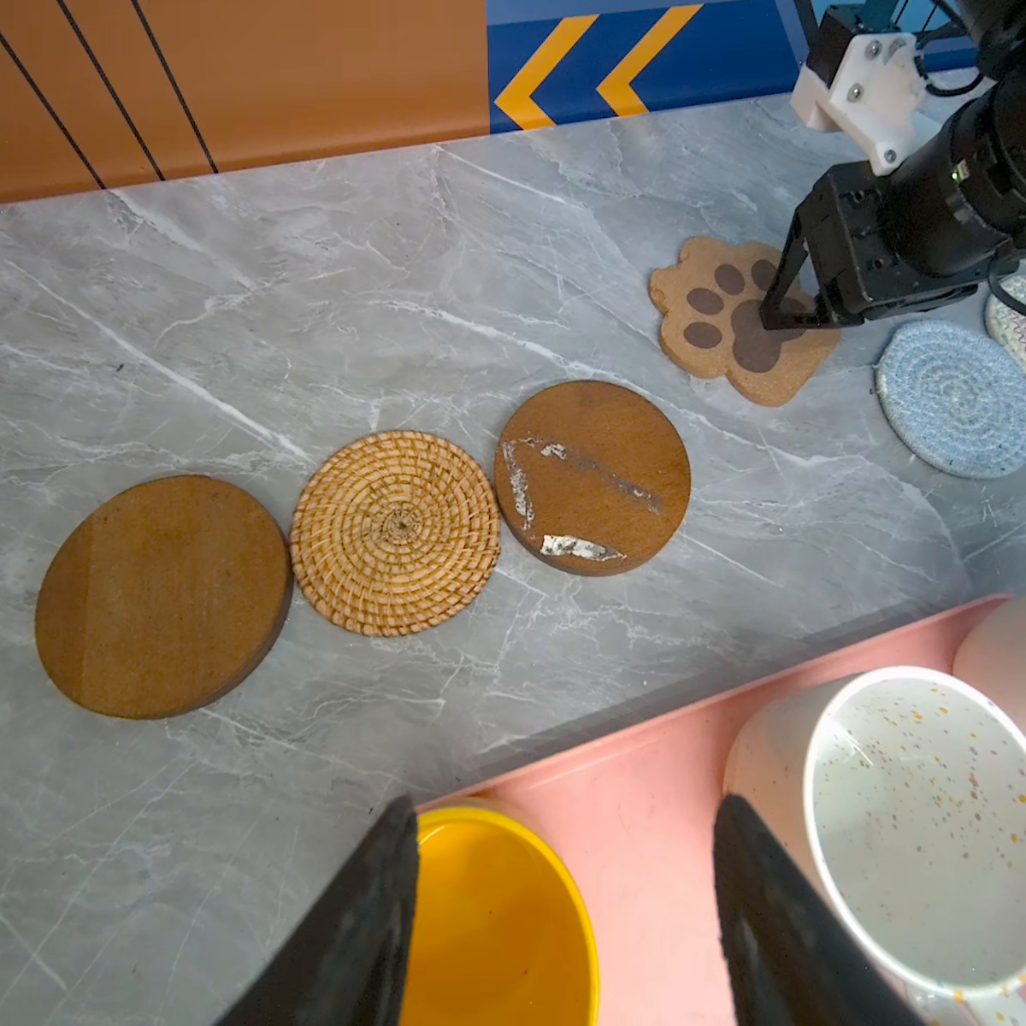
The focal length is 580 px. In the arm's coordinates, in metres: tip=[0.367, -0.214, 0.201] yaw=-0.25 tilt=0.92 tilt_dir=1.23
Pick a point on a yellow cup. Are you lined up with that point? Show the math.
Yellow cup: pixel (495, 913)
Where the gripper would land if lowered vertically: (532, 819)
Gap right in the image ≈ -0.010 m
Gap up in the image ≈ -0.034 m
Image right, in the arm's axes = (cos(yaw), sin(yaw)) = (cos(-0.25), sin(-0.25)) = (0.969, -0.247)
Image up, in the arm's axes = (-sin(yaw), cos(yaw)) = (0.247, 0.969)
Move = gap right × image right + gap up × image up = -0.010 × (0.969, -0.247) + (-0.034) × (0.247, 0.969) = (-0.018, -0.030) m
Target = tip + move = (0.367, -0.214) + (-0.018, -0.030) = (0.349, -0.244) m
Length of the move = √((-0.018)² + (-0.030)²) = 0.035 m
Lined up (within 0.02 m)? 0.035 ≥ 0.02, so no
